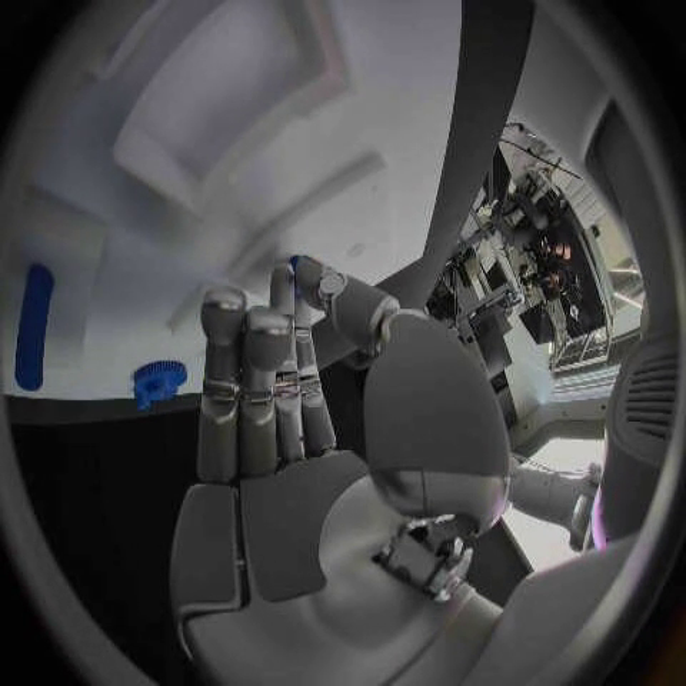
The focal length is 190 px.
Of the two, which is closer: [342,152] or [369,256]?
[342,152]

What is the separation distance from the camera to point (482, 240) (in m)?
1.012

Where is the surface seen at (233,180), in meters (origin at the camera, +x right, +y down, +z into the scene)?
(-0.047, -0.058, 0.067)

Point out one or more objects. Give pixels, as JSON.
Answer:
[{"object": "toothed blue gear", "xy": [159, 383]}, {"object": "task board", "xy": [216, 129]}]

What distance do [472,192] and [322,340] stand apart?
0.322 meters

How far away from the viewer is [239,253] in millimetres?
105

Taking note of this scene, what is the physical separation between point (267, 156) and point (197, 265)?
0.067 metres

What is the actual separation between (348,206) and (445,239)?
0.598ft

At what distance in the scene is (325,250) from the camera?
14.0cm

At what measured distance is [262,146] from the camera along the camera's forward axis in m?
0.061

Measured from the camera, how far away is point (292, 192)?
0.286 ft

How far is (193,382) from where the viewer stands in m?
0.237

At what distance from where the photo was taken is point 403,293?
35.3 centimetres

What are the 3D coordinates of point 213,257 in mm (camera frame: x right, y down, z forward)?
(-74, -40, 96)

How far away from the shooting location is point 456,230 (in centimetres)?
21.2

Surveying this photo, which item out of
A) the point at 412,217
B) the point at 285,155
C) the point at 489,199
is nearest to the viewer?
the point at 285,155

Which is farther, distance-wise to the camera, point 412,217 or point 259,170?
point 412,217

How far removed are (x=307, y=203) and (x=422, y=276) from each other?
27.4 cm
